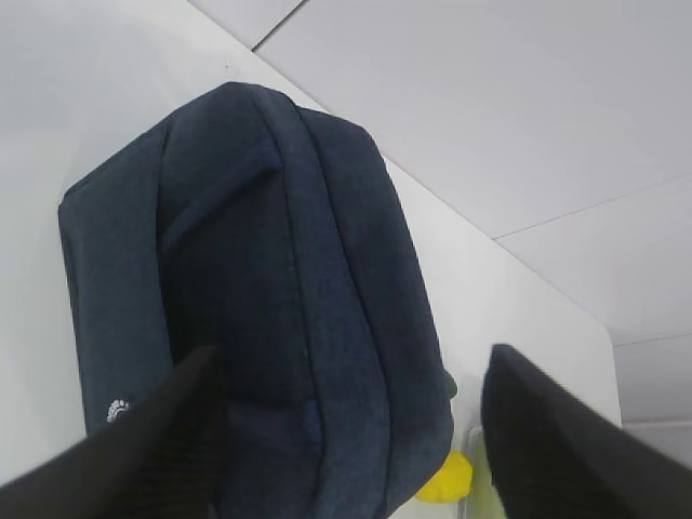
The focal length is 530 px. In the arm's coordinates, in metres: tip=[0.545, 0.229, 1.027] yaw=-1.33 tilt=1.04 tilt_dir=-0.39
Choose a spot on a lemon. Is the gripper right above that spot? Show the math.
Lemon: at (449, 478)
Where the gripper would land: (10, 432)
Error right in the image ≈ 0.345 m
Error up in the image ≈ -0.023 m
Image right, in the arm's axes = (cos(yaw), sin(yaw)) = (cos(-1.33), sin(-1.33)) = (0.238, -0.971)
Image up, in the arm's axes = (-sin(yaw), cos(yaw)) = (0.971, 0.238)
Move = error right × image right + error up × image up = 0.345 × (0.238, -0.971) + (-0.023) × (0.971, 0.238) = (0.060, -0.340) m
Target = tip + move = (0.545, 0.229) + (0.060, -0.340) = (0.605, -0.111) m
Distance to move = √(0.060² + (-0.340)²) = 0.345 m
Lined up (within 0.02 m)? 0.345 ≥ 0.02, so no
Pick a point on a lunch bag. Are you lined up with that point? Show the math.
Lunch bag: at (282, 293)
Where the gripper would land: (10, 432)
Error right in the image ≈ 0.038 m
Error up in the image ≈ 0.047 m
Image right, in the arm's axes = (cos(yaw), sin(yaw)) = (cos(-1.33), sin(-1.33)) = (0.238, -0.971)
Image up, in the arm's axes = (-sin(yaw), cos(yaw)) = (0.971, 0.238)
Move = error right × image right + error up × image up = 0.038 × (0.238, -0.971) + 0.047 × (0.971, 0.238) = (0.055, -0.026) m
Target = tip + move = (0.545, 0.229) + (0.055, -0.026) = (0.600, 0.203) m
Distance to move = √(0.055² + (-0.026)²) = 0.061 m
Lined up (within 0.02 m)? 0.061 ≥ 0.02, so no
